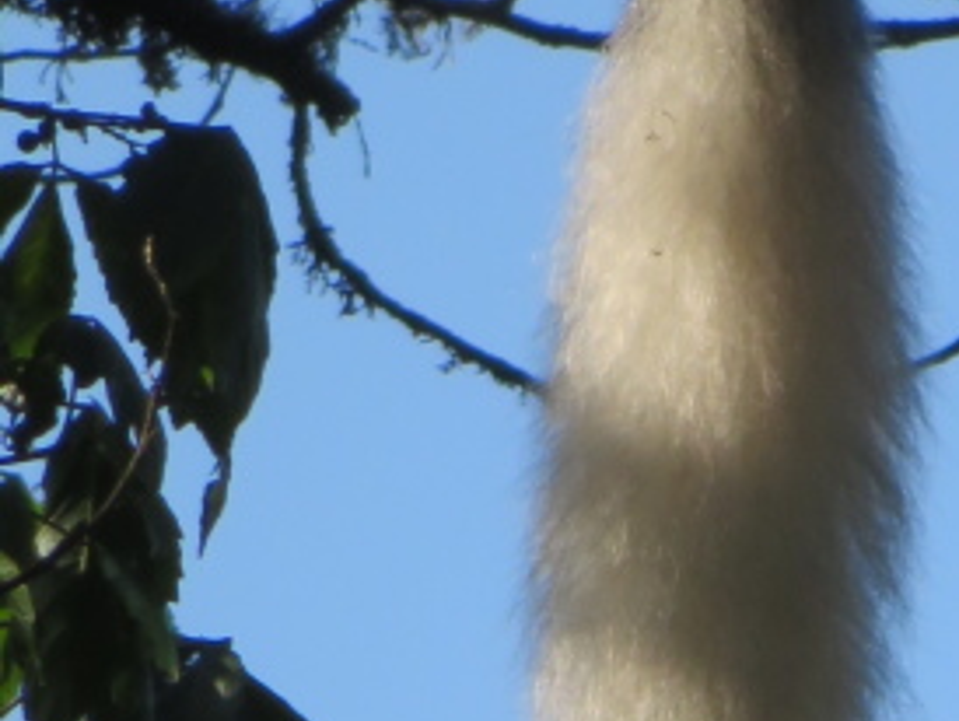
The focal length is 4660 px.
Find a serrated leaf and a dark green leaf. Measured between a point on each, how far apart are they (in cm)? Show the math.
Serrated leaf: pixel (190, 271), depth ≈ 165.9 cm
Dark green leaf: pixel (103, 600), depth ≈ 168.8 cm
Offset across the image ≈ 12.2 cm
Depth offset = 168.8 - 165.9 = 2.9 cm
Distance = √(offset across the image² + depth offset²) = √(12.2² + 2.9²) = 12.5 cm
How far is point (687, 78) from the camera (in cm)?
240.1
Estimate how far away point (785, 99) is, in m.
2.394
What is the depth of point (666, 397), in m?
2.261
